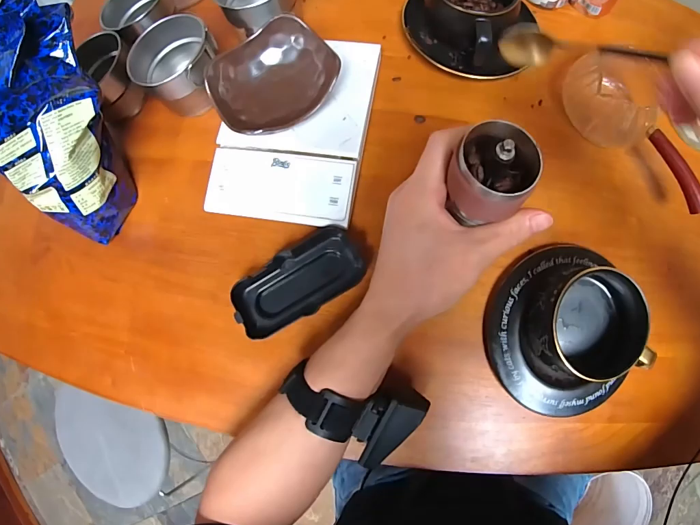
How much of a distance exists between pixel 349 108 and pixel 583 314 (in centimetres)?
26.9

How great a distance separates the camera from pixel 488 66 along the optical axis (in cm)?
36.0

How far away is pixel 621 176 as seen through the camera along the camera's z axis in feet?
1.14

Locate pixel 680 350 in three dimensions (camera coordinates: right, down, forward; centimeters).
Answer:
(32.4, 8.8, 31.3)

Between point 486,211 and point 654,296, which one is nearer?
point 486,211

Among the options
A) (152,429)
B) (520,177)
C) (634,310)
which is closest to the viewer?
(520,177)

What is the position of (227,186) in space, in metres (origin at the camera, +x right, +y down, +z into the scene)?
(-0.108, -0.066, 0.353)

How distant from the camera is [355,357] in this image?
271 millimetres

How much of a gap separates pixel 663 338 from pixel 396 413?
10.78 inches

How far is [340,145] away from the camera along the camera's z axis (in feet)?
1.13

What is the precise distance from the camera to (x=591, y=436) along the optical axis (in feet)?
1.03

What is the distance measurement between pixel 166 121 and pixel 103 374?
0.886ft

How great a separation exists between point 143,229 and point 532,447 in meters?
0.42

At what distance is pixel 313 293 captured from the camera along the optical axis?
345 millimetres

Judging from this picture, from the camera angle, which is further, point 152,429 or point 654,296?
point 152,429

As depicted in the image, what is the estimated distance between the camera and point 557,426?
1.054ft

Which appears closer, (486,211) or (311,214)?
(486,211)

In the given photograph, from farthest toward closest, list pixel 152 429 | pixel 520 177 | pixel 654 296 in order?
pixel 152 429, pixel 654 296, pixel 520 177

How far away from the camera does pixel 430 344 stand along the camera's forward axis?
34.6 cm

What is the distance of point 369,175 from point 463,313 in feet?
0.48

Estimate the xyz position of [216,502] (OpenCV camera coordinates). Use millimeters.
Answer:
(-106, 184, 275)

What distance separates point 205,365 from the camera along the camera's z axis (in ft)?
1.16

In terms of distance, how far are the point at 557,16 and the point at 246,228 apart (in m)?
0.41
